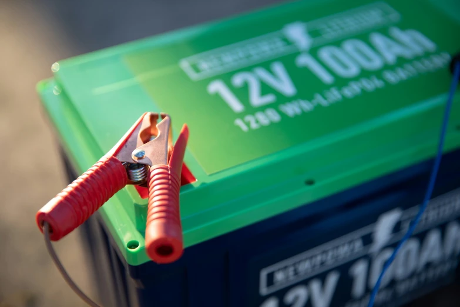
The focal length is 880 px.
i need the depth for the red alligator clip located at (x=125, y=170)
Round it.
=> 50 centimetres
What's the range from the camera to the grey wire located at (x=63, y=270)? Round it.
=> 48 centimetres
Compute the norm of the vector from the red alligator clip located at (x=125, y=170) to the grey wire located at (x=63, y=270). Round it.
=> 7 centimetres
